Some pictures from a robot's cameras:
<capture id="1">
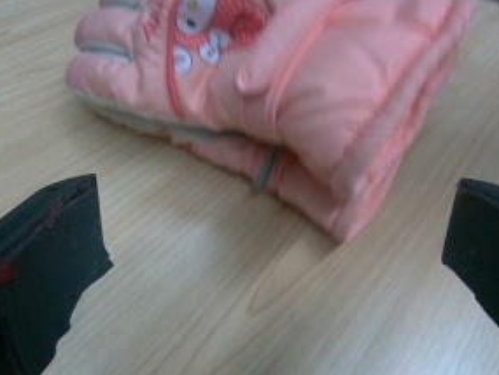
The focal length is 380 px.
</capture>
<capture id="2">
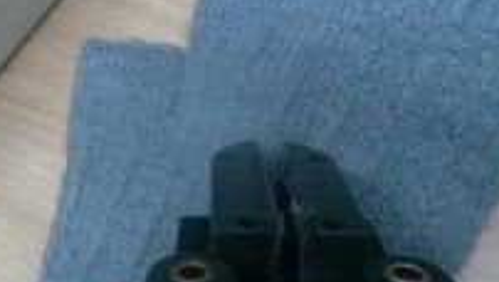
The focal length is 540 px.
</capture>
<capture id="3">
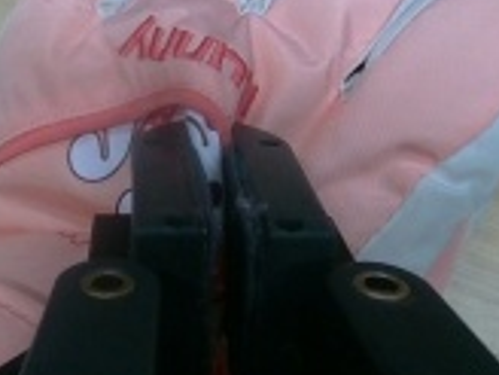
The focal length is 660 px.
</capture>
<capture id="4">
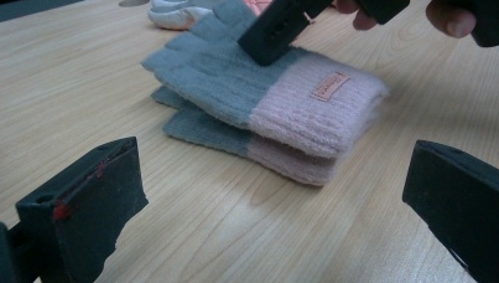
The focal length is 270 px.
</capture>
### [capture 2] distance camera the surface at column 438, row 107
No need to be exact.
5 in

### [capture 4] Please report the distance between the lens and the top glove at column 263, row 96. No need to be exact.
6 in

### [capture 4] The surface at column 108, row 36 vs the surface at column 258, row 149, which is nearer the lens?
The surface at column 258, row 149

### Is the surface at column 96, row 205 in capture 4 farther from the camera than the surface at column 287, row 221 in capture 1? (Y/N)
N

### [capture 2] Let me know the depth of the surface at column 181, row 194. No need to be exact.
5 in

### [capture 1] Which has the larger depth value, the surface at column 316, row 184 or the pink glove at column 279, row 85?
The surface at column 316, row 184

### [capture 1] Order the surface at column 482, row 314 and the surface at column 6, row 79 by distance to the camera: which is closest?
The surface at column 482, row 314

